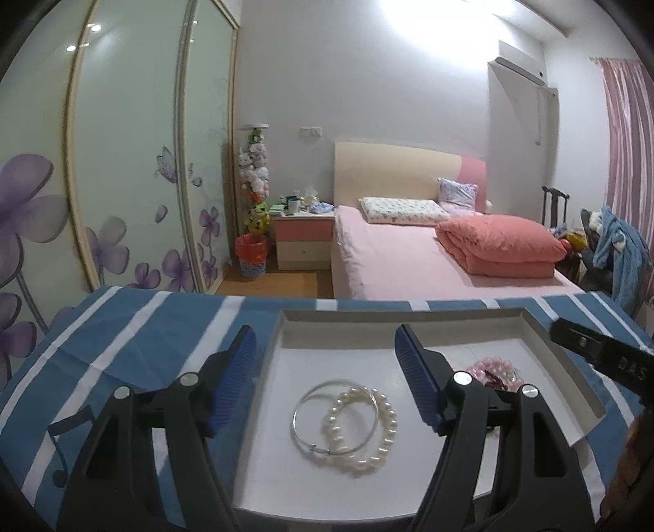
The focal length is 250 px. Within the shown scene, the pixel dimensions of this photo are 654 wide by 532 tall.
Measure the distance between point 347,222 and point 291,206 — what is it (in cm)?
50.4

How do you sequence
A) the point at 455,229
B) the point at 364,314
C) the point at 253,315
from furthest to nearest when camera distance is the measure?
the point at 455,229, the point at 253,315, the point at 364,314

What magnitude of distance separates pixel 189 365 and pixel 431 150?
236.2 cm

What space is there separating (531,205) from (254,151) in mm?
2996

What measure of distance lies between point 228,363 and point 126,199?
43.22 inches

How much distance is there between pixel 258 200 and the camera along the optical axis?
1.942 meters

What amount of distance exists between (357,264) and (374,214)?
669 millimetres

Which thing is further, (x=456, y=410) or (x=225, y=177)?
(x=225, y=177)

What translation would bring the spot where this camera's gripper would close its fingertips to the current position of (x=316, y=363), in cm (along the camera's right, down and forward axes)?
(-0.9, 6.2, 11.0)

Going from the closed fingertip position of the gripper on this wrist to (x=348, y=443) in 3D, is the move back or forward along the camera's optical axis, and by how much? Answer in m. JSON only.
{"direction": "forward", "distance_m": 0.028}

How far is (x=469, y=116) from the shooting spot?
1806 millimetres

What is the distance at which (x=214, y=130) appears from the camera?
1.531 m

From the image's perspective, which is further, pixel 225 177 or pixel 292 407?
pixel 225 177

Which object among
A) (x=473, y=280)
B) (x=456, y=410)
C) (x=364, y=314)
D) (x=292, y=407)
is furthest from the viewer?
(x=473, y=280)

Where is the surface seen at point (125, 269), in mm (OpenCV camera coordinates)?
(-828, 8, 795)

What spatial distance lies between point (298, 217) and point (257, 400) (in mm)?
1761

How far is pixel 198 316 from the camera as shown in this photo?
300 millimetres

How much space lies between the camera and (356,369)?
0.233 m

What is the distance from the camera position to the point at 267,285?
5.974 ft

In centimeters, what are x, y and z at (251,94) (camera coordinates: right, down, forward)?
(-64.1, -148.8, 173.1)

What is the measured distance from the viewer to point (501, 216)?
1.215 meters

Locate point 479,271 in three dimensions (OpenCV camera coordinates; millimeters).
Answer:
(756, 21, 1079)

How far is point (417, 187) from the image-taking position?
2.028 m

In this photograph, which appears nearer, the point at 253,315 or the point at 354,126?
the point at 253,315

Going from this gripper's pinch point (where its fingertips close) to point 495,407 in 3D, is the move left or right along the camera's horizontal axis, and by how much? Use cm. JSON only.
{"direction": "right", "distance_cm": 5.5}

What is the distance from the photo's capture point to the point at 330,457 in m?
0.147

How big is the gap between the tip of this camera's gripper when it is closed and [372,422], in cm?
11.1
